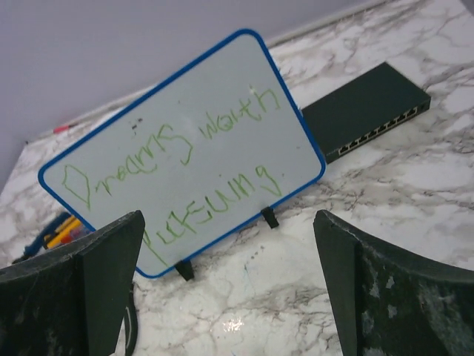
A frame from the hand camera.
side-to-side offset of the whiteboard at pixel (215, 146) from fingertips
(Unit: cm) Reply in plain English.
The lateral move that lines the hand up with the whiteboard at pixel (215, 146) is 2.2 cm to the left.

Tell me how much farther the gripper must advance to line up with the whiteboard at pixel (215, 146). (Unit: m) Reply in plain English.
Depth-wise, along the approach, the whiteboard at pixel (215, 146) lies in front of the fingers by 0.173 m.

